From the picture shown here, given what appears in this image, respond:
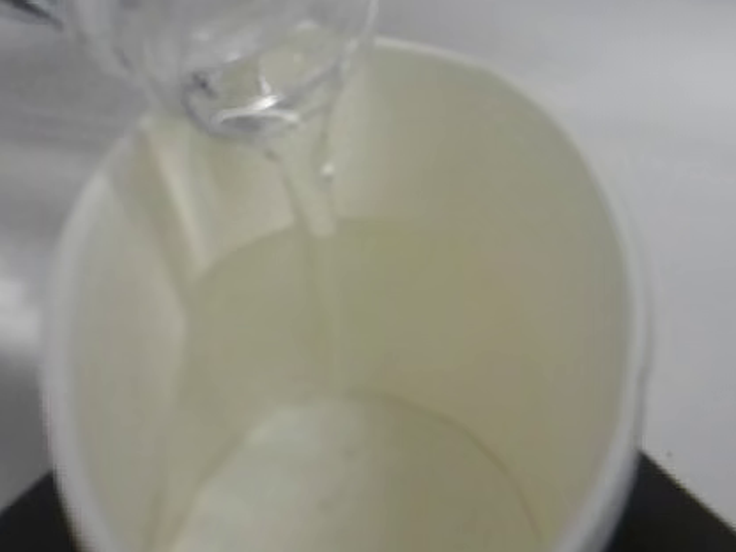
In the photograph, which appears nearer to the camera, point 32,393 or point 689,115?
point 32,393

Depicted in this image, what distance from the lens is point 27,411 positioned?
0.198 meters

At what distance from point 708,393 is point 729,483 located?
0.024m

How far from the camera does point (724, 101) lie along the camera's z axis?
0.971 feet

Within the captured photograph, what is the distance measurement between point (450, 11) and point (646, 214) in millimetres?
118

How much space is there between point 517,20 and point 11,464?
0.759 ft

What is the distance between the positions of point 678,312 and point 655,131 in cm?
7.7

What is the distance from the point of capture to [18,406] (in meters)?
0.198

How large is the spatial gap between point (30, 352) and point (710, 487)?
15.8cm

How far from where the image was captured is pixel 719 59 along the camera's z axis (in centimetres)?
31.3

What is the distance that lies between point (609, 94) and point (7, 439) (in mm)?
213

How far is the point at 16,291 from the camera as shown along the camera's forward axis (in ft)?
0.720

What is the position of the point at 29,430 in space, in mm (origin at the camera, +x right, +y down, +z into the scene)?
(-74, 34, 195)

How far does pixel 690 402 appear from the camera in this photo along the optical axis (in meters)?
0.213

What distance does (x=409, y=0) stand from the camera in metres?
0.327

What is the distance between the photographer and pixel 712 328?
0.229 metres

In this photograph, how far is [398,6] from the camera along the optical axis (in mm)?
324

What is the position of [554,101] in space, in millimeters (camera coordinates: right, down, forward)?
(63, -59, 290)

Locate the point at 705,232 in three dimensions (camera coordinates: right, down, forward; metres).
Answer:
(0.096, -0.013, 0.252)
